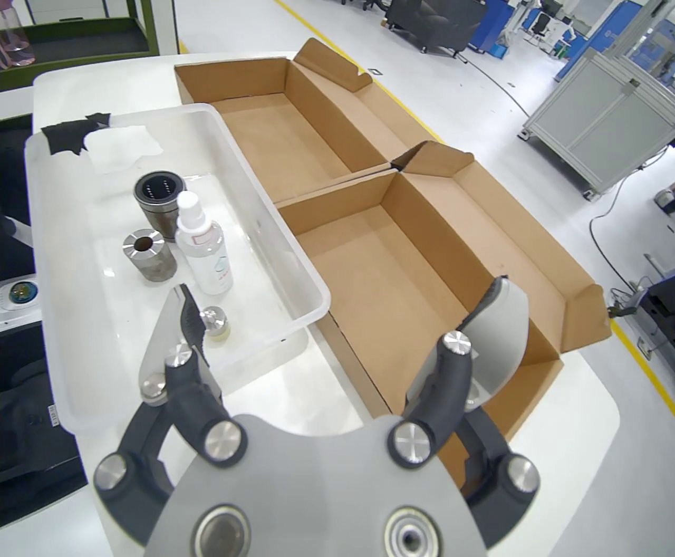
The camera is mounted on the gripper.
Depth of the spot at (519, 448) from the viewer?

0.28 metres

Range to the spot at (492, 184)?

0.48 metres

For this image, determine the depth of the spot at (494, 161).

1.84 metres

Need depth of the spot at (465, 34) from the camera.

2.71 metres

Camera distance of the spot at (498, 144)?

2.00 metres

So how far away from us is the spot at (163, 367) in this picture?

0.08 metres

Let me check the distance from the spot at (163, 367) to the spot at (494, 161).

2.33 metres

